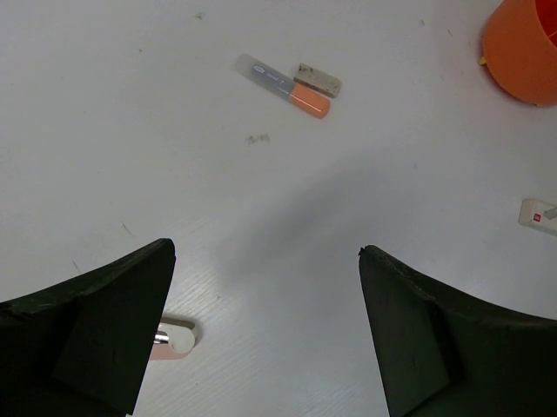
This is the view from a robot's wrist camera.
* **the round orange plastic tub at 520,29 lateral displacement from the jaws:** 25.7 cm to the right.
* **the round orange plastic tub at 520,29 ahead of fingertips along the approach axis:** 29.3 cm.
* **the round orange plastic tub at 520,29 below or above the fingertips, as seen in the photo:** Above.
